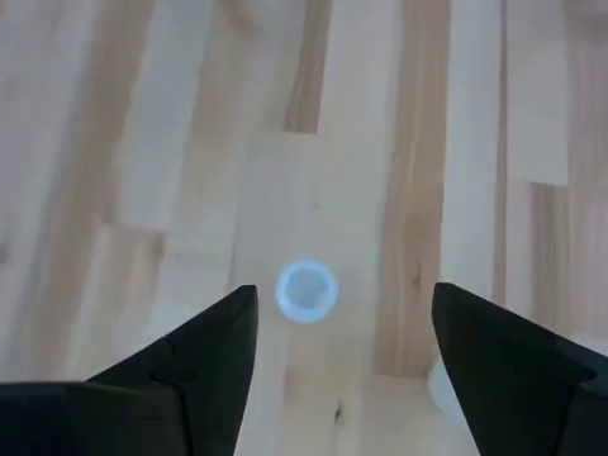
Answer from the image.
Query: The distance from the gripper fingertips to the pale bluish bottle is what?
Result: 3.7 inches
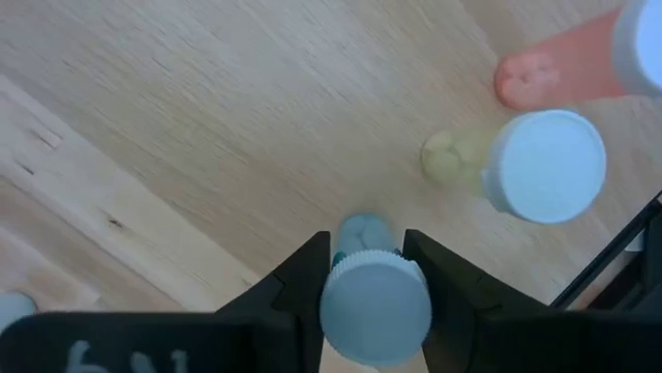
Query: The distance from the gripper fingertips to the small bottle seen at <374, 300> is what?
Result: 1.4 inches
